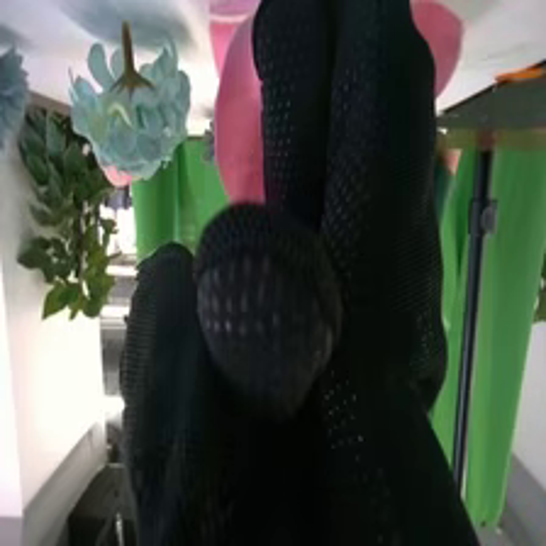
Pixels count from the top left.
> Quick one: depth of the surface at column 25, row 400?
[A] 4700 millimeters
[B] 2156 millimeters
B
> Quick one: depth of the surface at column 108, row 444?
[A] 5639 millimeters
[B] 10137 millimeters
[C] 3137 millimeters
C
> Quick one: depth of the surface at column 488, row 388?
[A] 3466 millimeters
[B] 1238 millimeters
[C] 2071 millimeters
B
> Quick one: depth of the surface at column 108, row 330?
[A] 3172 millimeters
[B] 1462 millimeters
A
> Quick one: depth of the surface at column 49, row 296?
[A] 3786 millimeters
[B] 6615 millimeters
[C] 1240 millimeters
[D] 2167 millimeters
D
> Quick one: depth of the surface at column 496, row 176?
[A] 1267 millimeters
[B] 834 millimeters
A
